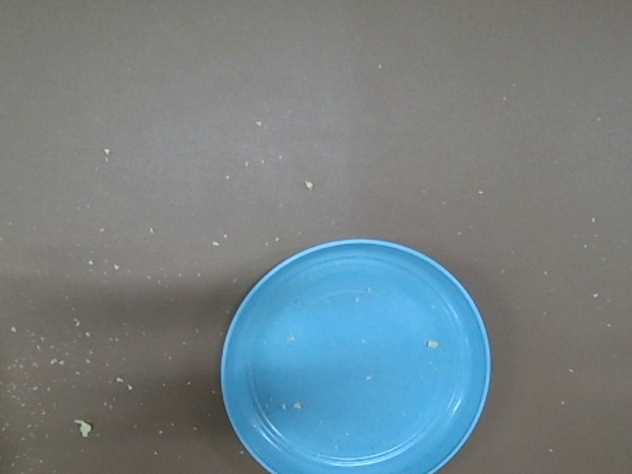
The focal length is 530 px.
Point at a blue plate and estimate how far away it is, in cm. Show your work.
Position in the image: (357, 365)
Endpoints: (261, 463), (450, 274)
Size in pixels = √((450 - 261)² + (463 - 274)²) = 267 px
True size ≈ 19.8 cm
Depth = focal length · true size / size in pixels = 530 · 19.8 / 267 = 39.3 cm
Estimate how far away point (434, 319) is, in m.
0.401
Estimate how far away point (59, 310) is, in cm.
39.9
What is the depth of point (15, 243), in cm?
39.1
